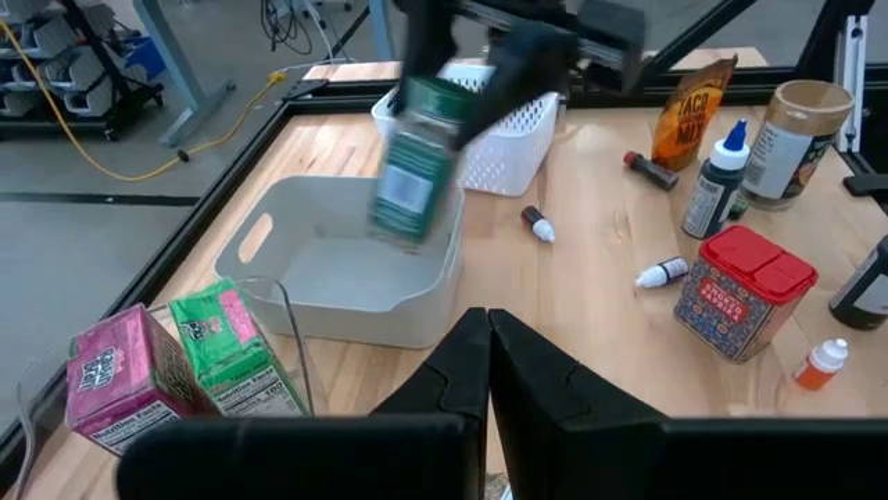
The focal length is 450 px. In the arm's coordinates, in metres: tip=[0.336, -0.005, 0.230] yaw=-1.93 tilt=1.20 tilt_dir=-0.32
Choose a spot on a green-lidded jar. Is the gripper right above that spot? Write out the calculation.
Green-lidded jar: pixel (414, 170)
Where the gripper would land: below the picture
Offset right in the picture ≈ -0.036 m
Offset up in the picture ≈ 0.165 m
Picture right, in the arm's axes = (cos(yaw), sin(yaw)) = (cos(-1.93), sin(-1.93)) = (-0.352, -0.936)
Picture up, in the arm's axes = (-sin(yaw), cos(yaw)) = (0.936, -0.352)
Move = offset right × picture right + offset up × picture up = -0.036 × (-0.352, -0.936) + 0.165 × (0.936, -0.352) = (0.167, -0.024) m
Goal = tip + move = (0.336, -0.005) + (0.167, -0.024) = (0.503, -0.029) m
Distance to move = √(0.167² + (-0.024)²) = 0.169 m
Lined up (within 0.02 m)? 0.169 ≥ 0.02, so no
